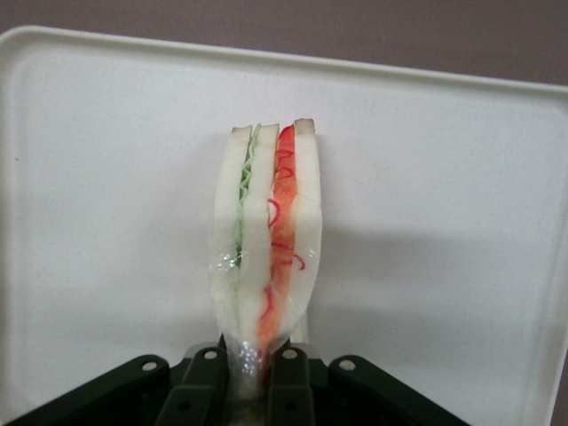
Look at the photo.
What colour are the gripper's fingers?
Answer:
The gripper's fingers are black.
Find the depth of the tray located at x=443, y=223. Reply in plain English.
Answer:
It's 22.5 centimeters away.
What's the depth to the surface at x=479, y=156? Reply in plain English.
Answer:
Maybe 21.9 centimeters.
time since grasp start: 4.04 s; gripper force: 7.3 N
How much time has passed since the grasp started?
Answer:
4.04 s
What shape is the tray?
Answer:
The tray looks rectangular with rounded corners.
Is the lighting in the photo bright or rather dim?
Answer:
Rather dim
